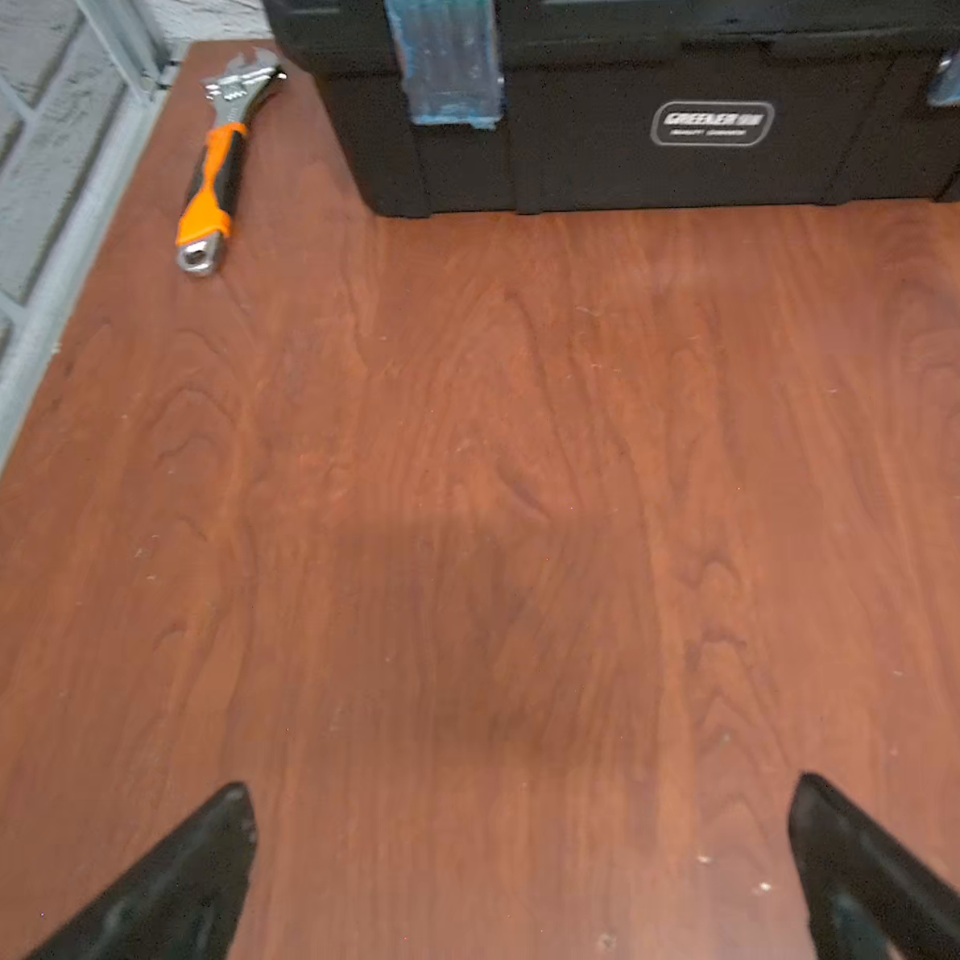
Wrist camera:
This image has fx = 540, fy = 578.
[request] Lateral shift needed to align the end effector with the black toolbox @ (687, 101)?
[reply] Right: 8.2 centimeters
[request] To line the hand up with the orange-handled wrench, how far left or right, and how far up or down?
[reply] Left: 21.2 centimeters / up: 10.5 centimeters
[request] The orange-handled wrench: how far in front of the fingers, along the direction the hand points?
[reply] 36.1 centimeters
